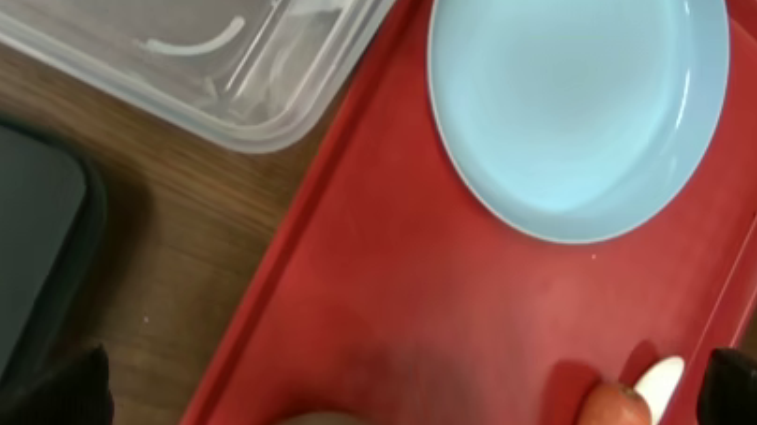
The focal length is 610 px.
The approach depth from the fingertips to the pale blue bowl at <581, 21> is about 10 inches.
The pale blue bowl at <581, 21> is positioned to the gripper's right.
The along-axis distance from the fingertips to the red tray at <428, 322> works out to 7 inches.
